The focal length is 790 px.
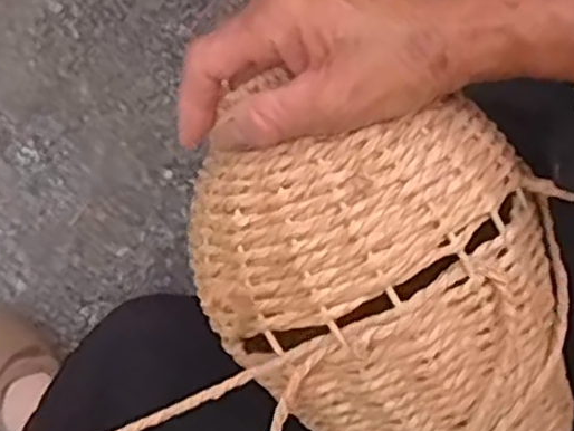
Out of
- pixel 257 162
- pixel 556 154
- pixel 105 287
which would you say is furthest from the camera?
pixel 105 287

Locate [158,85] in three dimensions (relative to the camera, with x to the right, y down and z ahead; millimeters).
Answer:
(-168, -171, 1056)

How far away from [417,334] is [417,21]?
132mm

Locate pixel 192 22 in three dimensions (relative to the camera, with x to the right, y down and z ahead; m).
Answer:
(-0.129, -0.265, 1.103)

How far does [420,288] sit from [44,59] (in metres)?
0.886

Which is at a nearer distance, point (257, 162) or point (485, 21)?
point (485, 21)

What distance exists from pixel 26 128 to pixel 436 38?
84.3 centimetres

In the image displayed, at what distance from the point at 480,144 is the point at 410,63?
6.2cm

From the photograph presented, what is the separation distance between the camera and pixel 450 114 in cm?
36.2

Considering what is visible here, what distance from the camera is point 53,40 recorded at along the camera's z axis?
3.637 ft

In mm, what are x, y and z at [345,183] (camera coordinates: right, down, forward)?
(25, -13, 333)

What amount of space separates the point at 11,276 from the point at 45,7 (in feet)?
1.301

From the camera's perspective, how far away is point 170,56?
1.077 m

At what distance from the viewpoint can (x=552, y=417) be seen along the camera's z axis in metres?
0.400

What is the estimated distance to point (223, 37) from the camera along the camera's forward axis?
32.7 cm

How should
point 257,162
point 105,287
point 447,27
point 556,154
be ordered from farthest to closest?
point 105,287 > point 556,154 > point 257,162 > point 447,27

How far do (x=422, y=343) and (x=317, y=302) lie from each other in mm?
50

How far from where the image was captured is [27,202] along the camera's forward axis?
3.329 feet

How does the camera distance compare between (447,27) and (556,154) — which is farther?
(556,154)

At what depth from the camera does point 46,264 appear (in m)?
0.971

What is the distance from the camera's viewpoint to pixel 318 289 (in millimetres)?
336

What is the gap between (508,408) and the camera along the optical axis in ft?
1.215

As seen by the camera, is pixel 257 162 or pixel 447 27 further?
pixel 257 162
